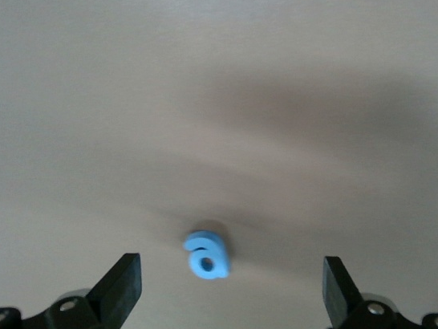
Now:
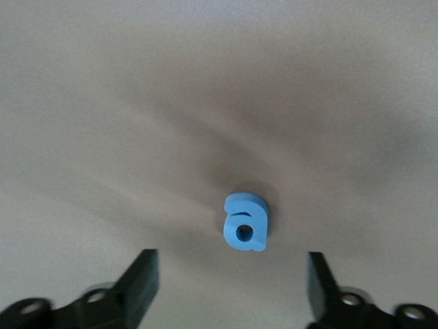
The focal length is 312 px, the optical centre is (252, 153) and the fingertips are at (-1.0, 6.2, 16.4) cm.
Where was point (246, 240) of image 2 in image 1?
[210, 270]
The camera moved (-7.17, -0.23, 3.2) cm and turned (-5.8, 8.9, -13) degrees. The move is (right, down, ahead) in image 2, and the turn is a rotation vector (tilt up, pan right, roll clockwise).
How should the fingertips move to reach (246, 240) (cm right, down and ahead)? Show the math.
Match in image 1: (210, 270)
Lens distortion: small
Without the rotation = (210, 270) rotated by (5.8, -8.9, 13) degrees = (139, 221)
Shift in x = 139 - 246 = -107 px
Pixels from centre = 139 - 252 = -113 px
Depth = (focal length * move right - pixels from centre * move ahead) / shift = (312 * (-7.17) - (-113) * 3.2) / (-107) = (-2237.04 - (-361.6)) / (-107) = -1875.44 / (-107) = 17.5 cm
Right of the camera = (x - centre x) * depth / focal length = (246 - 252) * 17.5 / 312 = -0.3 cm
Down from the camera = (y - centre y) * depth / focal length = (240 - 153) * 17.5 / 312 = 4.9 cm
Offset = (right, down, depth) - fingertips = (-0.3, 4.9, 17.5) - (-1.0, 6.2, 16.4) = (0.7, -1.3, 1.1) cm
Between the fingers? maybe
